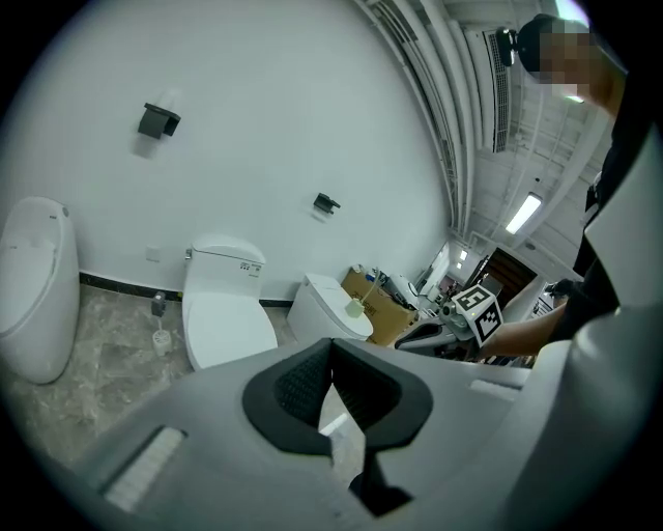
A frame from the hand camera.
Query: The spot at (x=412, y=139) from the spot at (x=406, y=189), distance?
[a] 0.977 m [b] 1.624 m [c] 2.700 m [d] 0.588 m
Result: d
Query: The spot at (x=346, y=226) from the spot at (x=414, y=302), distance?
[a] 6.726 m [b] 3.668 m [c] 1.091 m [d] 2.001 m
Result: c
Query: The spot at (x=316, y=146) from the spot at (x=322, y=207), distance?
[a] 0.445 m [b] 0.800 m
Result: a
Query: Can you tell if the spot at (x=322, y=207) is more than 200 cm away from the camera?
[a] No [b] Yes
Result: a
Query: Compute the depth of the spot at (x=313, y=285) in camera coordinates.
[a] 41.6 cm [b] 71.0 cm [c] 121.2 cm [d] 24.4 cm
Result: c
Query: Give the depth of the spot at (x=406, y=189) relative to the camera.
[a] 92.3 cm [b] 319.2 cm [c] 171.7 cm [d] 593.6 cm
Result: c
